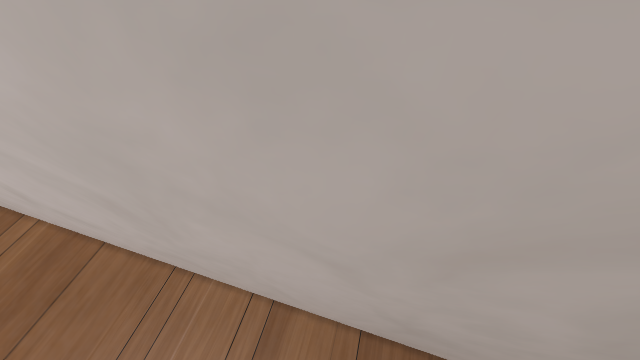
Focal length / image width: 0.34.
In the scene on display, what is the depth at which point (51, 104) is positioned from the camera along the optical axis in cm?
32.8

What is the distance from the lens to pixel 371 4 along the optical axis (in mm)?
134

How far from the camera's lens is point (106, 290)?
136.9 centimetres

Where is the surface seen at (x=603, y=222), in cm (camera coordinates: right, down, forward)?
(25.4, 3.8, 21.1)

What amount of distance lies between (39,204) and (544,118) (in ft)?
5.586

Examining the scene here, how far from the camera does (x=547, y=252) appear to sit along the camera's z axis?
0.270 m

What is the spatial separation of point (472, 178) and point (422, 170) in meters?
0.043

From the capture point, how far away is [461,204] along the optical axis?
247 mm

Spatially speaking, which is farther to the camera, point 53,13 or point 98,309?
point 98,309

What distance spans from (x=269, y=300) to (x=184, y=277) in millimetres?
539

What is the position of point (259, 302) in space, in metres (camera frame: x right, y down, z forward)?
(-0.351, 0.711, 1.371)

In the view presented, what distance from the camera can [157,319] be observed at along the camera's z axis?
51.15 inches

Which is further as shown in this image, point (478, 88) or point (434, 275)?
point (434, 275)

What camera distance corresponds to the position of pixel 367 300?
0.713 meters

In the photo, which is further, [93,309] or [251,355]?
[93,309]

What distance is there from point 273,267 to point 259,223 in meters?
0.323

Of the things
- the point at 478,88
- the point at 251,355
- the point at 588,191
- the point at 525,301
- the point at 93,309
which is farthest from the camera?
the point at 93,309

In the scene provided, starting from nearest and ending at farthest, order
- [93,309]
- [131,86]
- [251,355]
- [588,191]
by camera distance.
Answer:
1. [588,191]
2. [131,86]
3. [251,355]
4. [93,309]

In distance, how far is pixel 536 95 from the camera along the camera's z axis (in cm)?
14.7

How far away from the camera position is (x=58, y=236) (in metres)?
1.535

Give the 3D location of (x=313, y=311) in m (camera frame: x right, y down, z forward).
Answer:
(-0.035, 0.712, 1.280)

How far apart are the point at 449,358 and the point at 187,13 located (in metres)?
1.641

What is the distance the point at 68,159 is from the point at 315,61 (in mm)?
605
